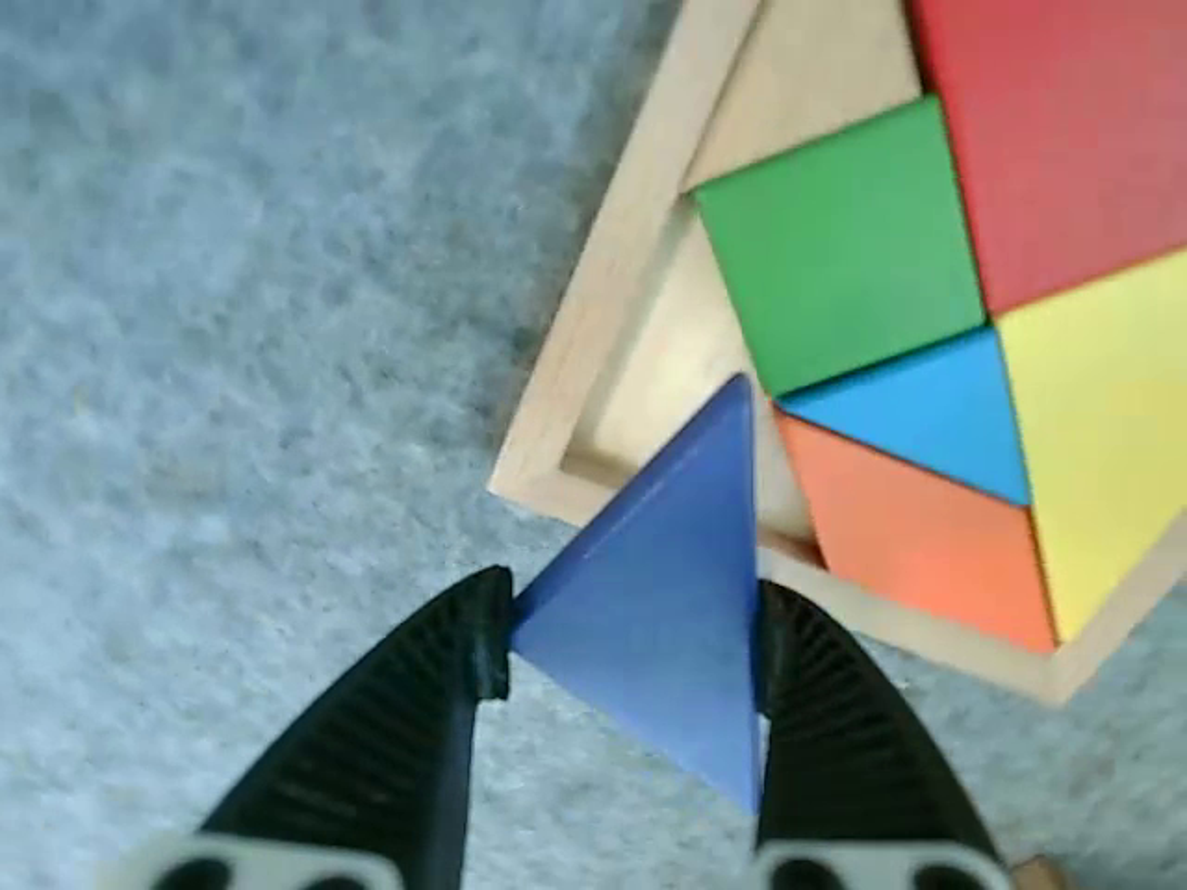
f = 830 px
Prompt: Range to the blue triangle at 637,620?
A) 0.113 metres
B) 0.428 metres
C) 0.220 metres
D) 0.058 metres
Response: A

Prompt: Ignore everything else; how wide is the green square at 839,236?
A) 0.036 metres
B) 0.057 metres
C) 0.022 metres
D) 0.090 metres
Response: A

